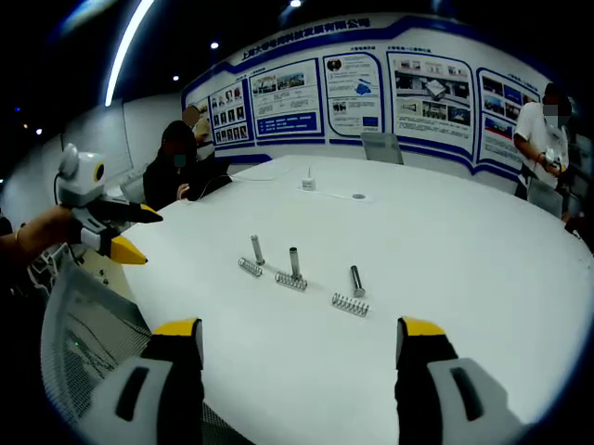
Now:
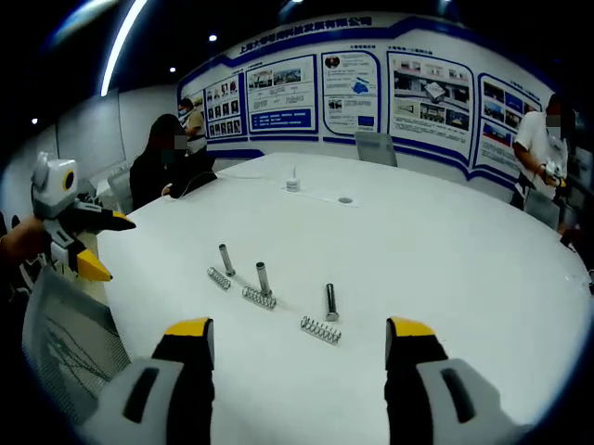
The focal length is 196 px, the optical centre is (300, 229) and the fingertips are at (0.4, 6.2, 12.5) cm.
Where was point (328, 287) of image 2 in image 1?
[352, 269]
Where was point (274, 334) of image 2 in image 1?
[305, 312]
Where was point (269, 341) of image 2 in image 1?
[304, 318]
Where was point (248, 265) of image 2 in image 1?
[278, 253]
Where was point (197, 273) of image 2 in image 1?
[227, 264]
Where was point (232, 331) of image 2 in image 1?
[264, 313]
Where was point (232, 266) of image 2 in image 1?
[262, 256]
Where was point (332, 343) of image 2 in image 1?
[361, 316]
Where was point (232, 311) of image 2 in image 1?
[265, 295]
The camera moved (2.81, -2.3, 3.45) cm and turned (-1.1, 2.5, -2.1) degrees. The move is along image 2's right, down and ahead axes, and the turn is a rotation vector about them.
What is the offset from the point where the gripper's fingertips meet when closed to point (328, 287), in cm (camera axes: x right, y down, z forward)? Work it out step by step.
Same point in image 1: (352, 269)
Lens distortion: small
With the camera's turn undone = (352, 269) rotated by (1.1, -2.5, 2.1) degrees = (341, 266)
Disparity in y = 266 − 287 = -21 px
Pixels from centre = 266 − 229 = 37 px
Depth = (focal length × move down − pixels from centre × move ahead) ÷ disparity = (196 × (-2.3) − 37 × 3.45) ÷ (-21) = (-450.8 − 127.65) ÷ (-21) = -578.45 ÷ (-21) = 27.5 cm
Right of the camera ≈ 4.1 cm
Down from the camera ≈ 8.6 cm
From the fingertips = (right, down, depth) − fingertips = (4.1, 8.6, 27.5) − (0.4, 6.2, 12.5) = (3.7, 2.4, 15.0) cm
Between the fingers? no
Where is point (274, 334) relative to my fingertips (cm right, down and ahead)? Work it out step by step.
Same point in image 1: (305, 312)
Lens distortion: too large to triangulate
Estimated depth ≈ 21.6 cm
Right of the camera ≈ -3.2 cm
Down from the camera ≈ 13.0 cm
From the fingertips = (right, down, depth) − fingertips = (-3.2, 13.0, 21.6) − (0.4, 6.2, 12.5) = (-3.6, 6.8, 9.1) cm
Between the fingers? no
